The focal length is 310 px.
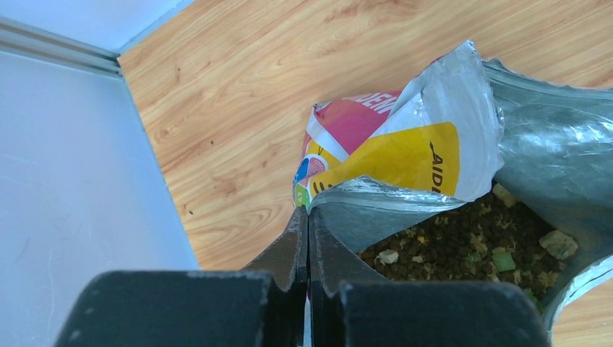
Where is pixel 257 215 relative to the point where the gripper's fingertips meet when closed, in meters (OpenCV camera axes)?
(-0.079, 0.040, 0.312)

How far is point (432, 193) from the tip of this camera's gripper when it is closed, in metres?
0.06

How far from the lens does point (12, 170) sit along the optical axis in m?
0.36

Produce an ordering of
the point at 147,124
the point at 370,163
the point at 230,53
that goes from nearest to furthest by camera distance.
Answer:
the point at 370,163
the point at 230,53
the point at 147,124

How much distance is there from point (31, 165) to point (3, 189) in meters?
0.04

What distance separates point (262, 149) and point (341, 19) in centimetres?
20.1

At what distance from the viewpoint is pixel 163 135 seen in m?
0.50

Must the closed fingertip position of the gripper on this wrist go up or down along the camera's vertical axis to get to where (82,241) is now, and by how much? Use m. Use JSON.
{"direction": "down", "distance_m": 0.066}

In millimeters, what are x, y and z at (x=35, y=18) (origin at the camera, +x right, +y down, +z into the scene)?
(-373, -214, 418)

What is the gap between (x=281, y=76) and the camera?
0.43m

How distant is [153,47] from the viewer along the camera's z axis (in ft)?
1.61

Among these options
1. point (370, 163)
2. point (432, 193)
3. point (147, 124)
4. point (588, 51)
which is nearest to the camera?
point (432, 193)

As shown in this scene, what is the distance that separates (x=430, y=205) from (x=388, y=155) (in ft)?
0.10

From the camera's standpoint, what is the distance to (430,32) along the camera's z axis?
36.6 centimetres

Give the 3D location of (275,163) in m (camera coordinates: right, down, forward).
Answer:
(-0.051, -0.019, 0.444)

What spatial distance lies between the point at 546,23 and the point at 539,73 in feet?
0.17

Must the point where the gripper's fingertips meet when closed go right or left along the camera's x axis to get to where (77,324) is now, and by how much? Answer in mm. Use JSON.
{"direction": "left", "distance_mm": 22}

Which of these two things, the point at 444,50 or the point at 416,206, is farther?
the point at 444,50

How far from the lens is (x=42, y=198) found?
0.38m

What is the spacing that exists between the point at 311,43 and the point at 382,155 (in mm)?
319

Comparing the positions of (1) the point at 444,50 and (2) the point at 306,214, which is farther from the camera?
(1) the point at 444,50

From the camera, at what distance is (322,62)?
1.343ft

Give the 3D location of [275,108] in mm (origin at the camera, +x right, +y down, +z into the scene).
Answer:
(-51, -95, 436)

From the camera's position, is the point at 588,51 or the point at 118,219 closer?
the point at 588,51

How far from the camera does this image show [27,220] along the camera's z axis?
353mm

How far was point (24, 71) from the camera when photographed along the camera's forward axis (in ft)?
1.37

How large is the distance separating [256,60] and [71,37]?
0.963ft
